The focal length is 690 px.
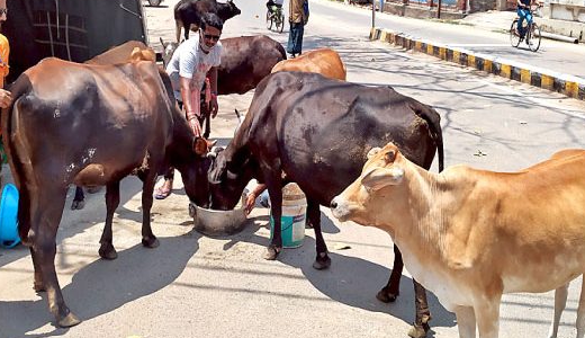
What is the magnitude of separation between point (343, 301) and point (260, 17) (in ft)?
81.6

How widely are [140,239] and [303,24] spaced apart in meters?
11.0

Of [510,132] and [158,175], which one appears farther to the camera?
[510,132]

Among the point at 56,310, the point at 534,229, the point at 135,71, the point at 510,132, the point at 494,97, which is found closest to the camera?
the point at 534,229

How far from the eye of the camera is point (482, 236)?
3082 millimetres

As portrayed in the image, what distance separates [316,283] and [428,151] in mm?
1238

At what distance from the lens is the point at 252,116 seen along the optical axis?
5.14 m

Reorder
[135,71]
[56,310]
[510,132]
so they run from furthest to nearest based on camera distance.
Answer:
[510,132], [135,71], [56,310]

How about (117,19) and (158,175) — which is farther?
(117,19)

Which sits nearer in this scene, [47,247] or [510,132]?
[47,247]

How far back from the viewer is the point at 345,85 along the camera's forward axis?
4.75m

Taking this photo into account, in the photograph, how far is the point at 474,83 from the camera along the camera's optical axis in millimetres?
12811

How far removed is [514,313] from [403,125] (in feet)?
4.50

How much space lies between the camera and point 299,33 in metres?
15.9

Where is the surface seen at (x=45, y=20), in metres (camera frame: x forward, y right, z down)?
(8.90, -3.21, -1.93)

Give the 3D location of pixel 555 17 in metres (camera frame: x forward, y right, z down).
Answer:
(19.94, 7.43, -4.28)

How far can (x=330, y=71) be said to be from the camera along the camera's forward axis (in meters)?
7.22

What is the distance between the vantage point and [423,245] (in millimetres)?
3121

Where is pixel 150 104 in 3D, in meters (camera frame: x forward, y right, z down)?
(4.95, -1.03, -0.47)

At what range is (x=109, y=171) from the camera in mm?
4656

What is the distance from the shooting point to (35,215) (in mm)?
4190

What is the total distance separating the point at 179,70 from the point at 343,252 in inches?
88.8

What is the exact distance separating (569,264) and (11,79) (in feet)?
25.3
